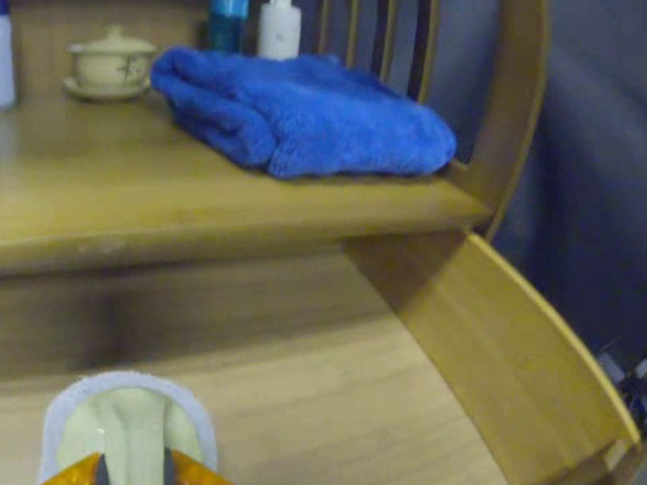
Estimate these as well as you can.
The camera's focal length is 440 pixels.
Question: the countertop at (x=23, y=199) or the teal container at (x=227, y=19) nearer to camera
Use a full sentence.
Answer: Between the countertop at (x=23, y=199) and the teal container at (x=227, y=19), the lens is nearest to the countertop.

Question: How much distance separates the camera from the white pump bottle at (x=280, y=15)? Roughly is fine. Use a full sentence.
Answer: The white pump bottle at (x=280, y=15) lies at roughly 40cm from the camera.

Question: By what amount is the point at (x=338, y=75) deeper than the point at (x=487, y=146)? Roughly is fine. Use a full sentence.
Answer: The point at (x=338, y=75) is farther from the camera than the point at (x=487, y=146) by 6cm.

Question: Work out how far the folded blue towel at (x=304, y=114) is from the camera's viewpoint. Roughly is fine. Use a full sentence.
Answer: The folded blue towel at (x=304, y=114) sits 22cm from the camera.

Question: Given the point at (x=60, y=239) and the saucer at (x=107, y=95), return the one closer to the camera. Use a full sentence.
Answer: Of the point at (x=60, y=239) and the saucer at (x=107, y=95), the camera is closer to the point at (x=60, y=239).

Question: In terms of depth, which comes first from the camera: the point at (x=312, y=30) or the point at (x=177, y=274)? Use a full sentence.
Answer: Weighing the point at (x=312, y=30) against the point at (x=177, y=274) for camera distance, the nearer is the point at (x=177, y=274).

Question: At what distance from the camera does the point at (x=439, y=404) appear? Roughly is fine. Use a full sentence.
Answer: Along the camera's viewing axis, the point at (x=439, y=404) is 28cm out.

